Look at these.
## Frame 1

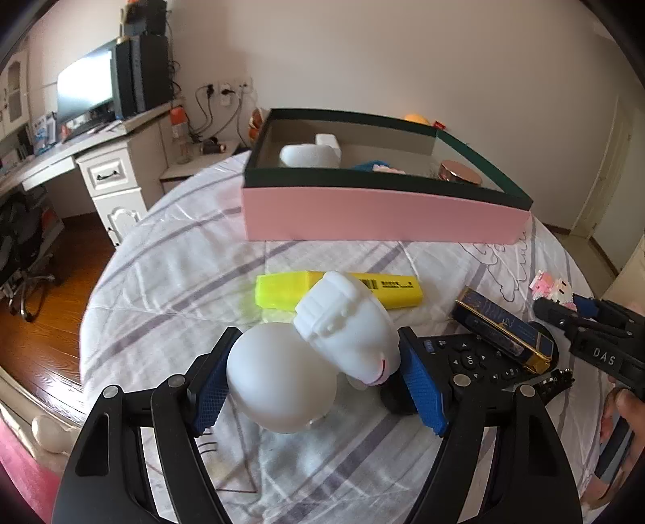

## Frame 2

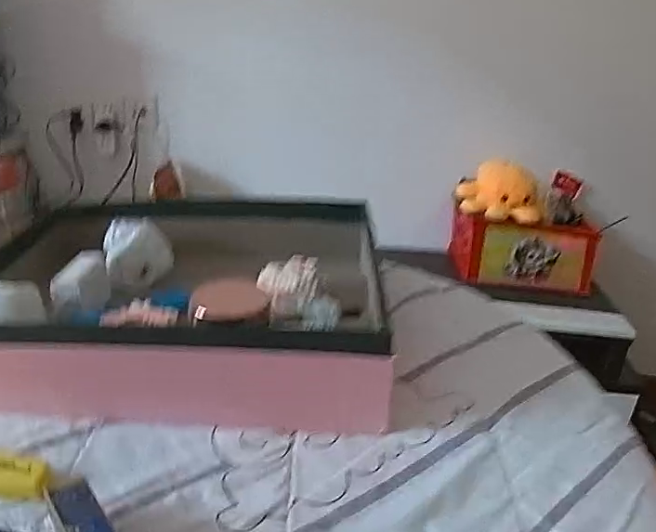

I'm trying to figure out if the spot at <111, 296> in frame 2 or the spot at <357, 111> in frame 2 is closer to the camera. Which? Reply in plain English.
From the camera's viewpoint, the closer of the spot at <111, 296> in frame 2 and the spot at <357, 111> in frame 2 is the spot at <111, 296> in frame 2.
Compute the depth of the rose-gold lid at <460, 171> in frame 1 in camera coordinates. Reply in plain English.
The camera sees the rose-gold lid at <460, 171> in frame 1 at a depth of 19.2 cm.
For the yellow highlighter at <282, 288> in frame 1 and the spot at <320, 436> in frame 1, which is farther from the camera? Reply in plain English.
Looking at the yellow highlighter at <282, 288> in frame 1 and the spot at <320, 436> in frame 1, the one further back is the yellow highlighter at <282, 288> in frame 1.
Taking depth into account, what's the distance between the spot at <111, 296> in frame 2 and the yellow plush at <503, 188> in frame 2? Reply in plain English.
The yellow plush at <503, 188> in frame 2 lies at a distance from the spot at <111, 296> in frame 2 of about 98.4 cm.
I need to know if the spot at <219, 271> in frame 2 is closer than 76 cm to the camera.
yes
